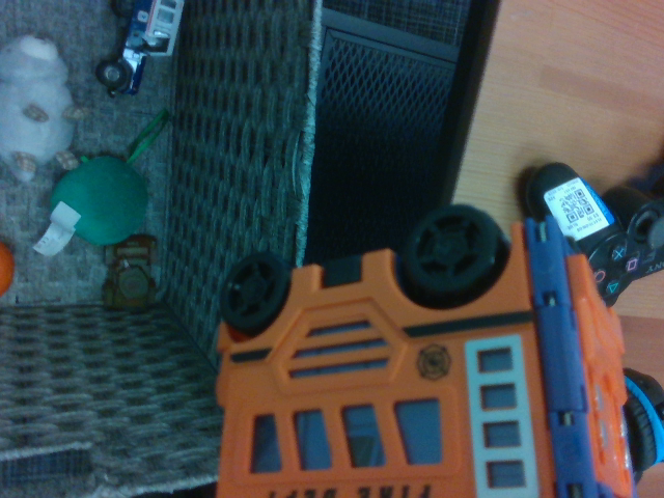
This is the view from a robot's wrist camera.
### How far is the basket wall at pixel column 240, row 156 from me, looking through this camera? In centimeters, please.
57.9 centimeters

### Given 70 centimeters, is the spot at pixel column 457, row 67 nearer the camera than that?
yes

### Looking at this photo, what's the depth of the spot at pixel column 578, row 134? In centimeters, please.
40.2 centimeters

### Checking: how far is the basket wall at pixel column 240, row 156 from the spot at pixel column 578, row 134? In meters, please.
0.299 meters

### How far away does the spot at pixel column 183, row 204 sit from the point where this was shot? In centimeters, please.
74.4 centimeters

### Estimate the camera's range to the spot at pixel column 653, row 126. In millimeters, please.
424 millimeters

